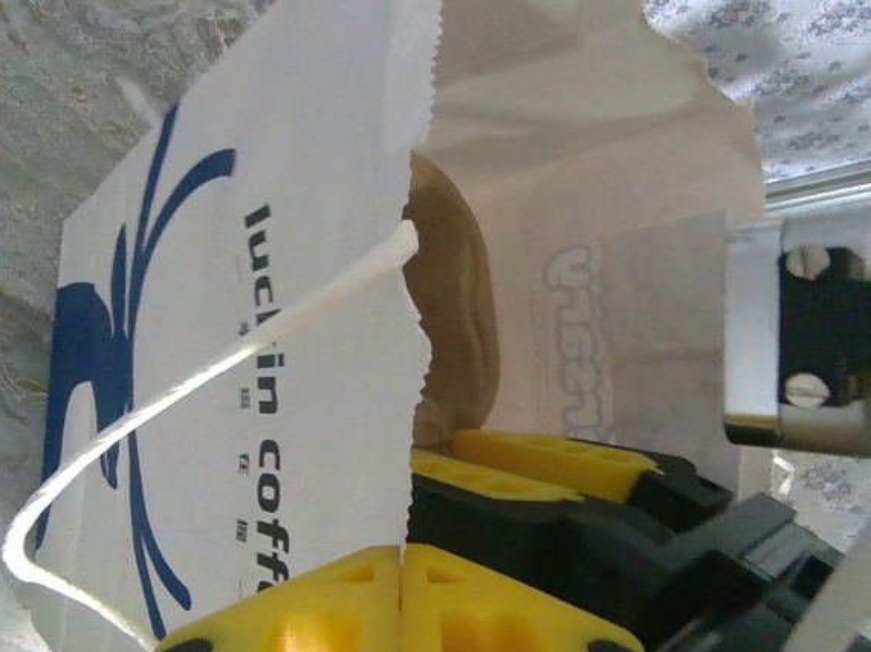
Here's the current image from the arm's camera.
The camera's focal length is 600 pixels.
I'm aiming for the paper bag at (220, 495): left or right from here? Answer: Left
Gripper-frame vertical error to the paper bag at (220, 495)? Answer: Down 0.8 in
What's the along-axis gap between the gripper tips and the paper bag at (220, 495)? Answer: 1.8 in
